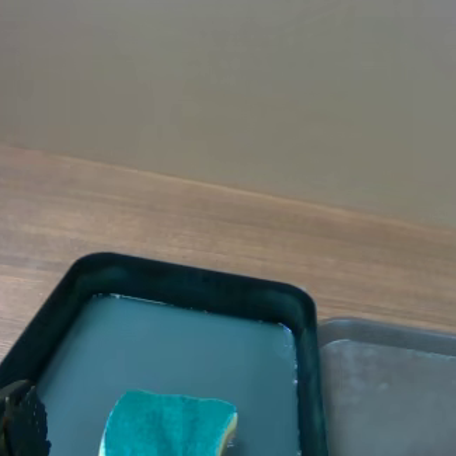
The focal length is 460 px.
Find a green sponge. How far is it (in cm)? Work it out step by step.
Location: (167, 432)
Edge pixels: (101, 441), (221, 453)
Size in the image = sqrt((221 - 101)^2 + (453 - 441)^2) = 121 px
Real size ≈ 6.1 cm
Distance = focal length * real size / size in the image = 460 * 6.1 / 121 = 23.2 cm
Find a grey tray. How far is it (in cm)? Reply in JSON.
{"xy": [414, 380], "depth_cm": 35.8}
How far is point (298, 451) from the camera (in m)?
0.28
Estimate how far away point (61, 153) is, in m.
0.60
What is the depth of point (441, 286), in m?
0.50
